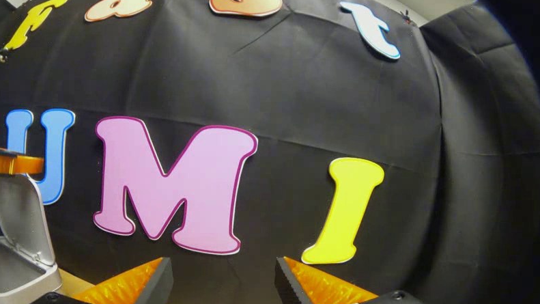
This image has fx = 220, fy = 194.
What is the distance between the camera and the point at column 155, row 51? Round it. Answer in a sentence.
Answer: I'd estimate 0.41 m.
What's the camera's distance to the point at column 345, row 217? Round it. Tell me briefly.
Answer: Depth: 0.48 m.
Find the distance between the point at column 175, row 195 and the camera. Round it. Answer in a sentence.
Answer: The depth is 0.40 m.
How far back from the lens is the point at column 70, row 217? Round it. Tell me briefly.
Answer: Maybe 0.35 m.
